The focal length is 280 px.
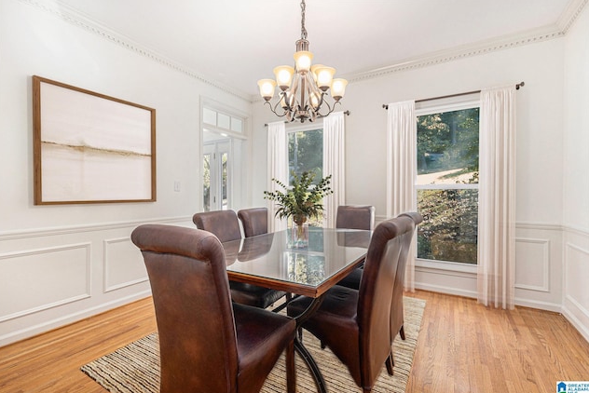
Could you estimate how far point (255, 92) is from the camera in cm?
461

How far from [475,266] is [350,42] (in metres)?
2.89

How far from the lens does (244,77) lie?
4019 millimetres

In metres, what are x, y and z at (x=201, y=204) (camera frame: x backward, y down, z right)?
(-3.86, 0.11, -1.27)

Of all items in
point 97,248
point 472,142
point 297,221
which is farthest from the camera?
point 472,142

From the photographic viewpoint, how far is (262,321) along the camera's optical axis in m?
1.45

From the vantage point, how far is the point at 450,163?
3.39 meters

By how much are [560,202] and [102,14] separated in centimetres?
474

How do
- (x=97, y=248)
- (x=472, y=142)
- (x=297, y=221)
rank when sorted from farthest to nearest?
(x=472, y=142)
(x=97, y=248)
(x=297, y=221)

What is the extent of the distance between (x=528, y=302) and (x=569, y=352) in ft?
3.06

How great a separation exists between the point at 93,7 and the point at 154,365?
299 cm

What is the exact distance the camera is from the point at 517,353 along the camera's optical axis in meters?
2.09

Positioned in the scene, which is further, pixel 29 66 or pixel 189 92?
pixel 189 92

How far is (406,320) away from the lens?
2.62 metres

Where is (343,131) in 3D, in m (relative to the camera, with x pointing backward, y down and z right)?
(-3.89, -0.89, 0.68)

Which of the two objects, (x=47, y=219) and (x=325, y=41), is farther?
(x=325, y=41)

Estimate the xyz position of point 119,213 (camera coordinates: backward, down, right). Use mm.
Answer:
(-2950, 180, -1828)

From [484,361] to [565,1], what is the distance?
3.04 meters

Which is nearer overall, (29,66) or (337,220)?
(29,66)

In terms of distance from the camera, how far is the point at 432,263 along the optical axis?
11.3ft

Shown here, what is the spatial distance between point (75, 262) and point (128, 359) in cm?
116

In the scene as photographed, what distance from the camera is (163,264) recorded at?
1.17 m

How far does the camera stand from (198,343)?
1165 millimetres
